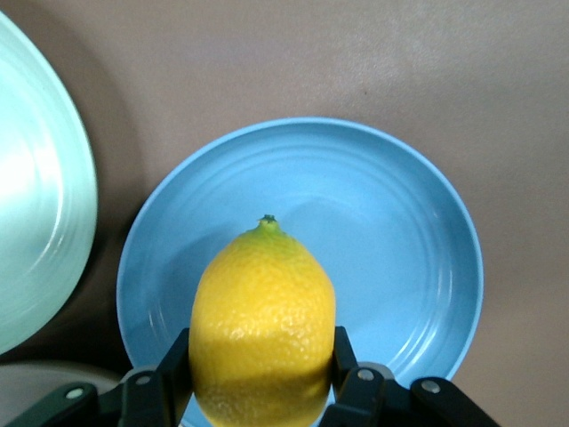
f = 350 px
How far from the camera would you say the lemon @ (x=263, y=320) is? (in centimeters)
Answer:
12 cm
How far from the camera would you say the point at (x=348, y=273) is? (in centimeters)
Answer:
20 cm
How far from the camera would you say the point at (x=43, y=369) is? (in centimeters)
Answer:
20 cm
How far from the camera would you say the point at (x=387, y=90) is? (in centimeters)
Answer:
19 cm
How far from the camera would you say the point at (x=440, y=92) is? (in centimeters)
Answer:
19 cm
How far from the camera would you say the point at (x=66, y=173) is? (in centimeters)
Answer:
18 cm
How far is the point at (x=66, y=173) located from the lemon @ (x=263, y=320)? (in centimeters)
Answer:
14 cm
